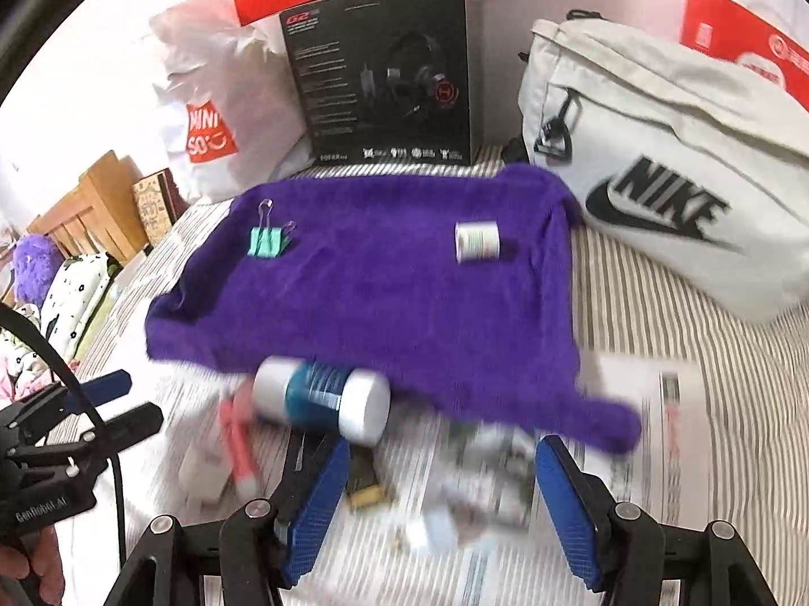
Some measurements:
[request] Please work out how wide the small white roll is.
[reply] 3 centimetres
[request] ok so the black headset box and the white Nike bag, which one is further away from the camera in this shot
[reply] the black headset box
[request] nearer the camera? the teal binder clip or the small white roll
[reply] the small white roll
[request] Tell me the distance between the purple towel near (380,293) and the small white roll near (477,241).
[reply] 8 centimetres
